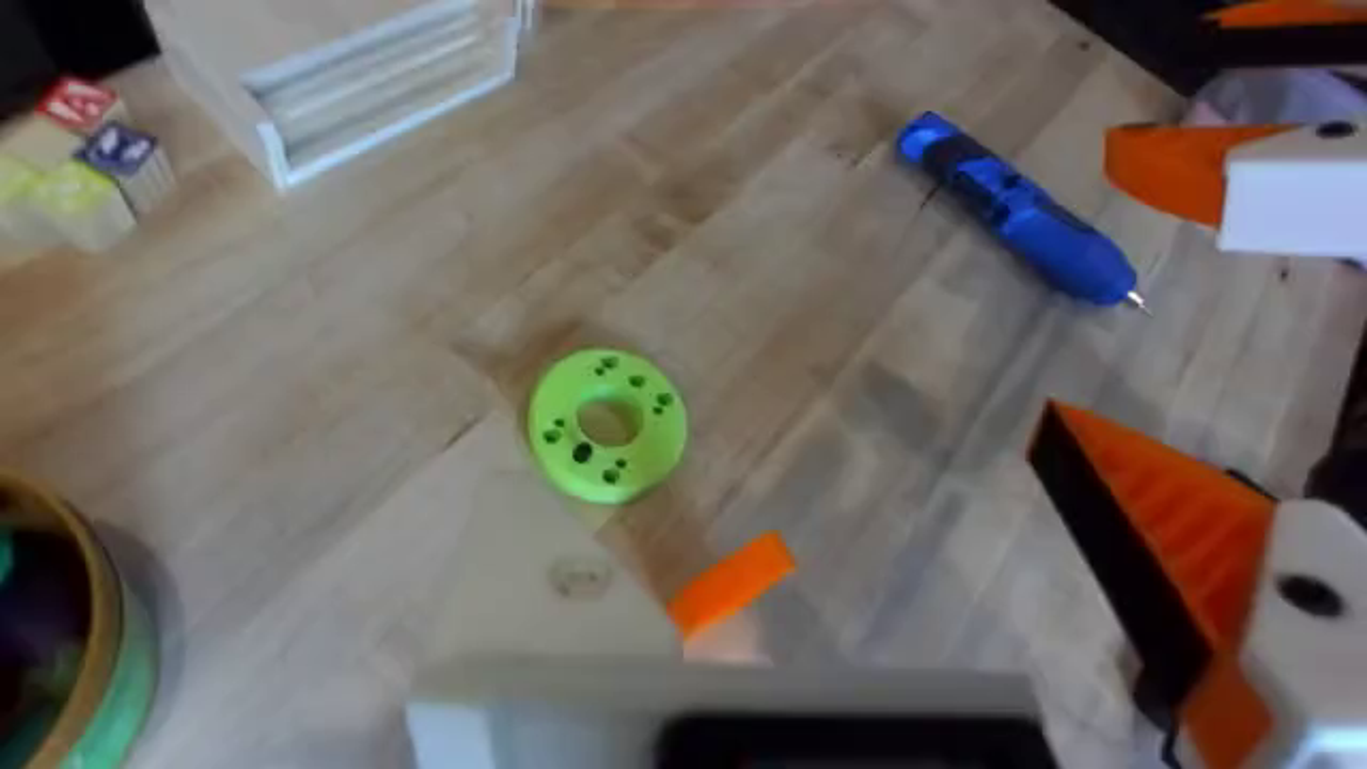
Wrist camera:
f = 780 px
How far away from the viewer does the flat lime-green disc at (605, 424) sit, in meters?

0.453

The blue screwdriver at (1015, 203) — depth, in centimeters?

58.1

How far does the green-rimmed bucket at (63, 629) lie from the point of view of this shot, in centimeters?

30.2

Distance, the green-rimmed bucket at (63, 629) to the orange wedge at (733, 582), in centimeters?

27.1

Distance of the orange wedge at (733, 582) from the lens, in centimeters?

35.9

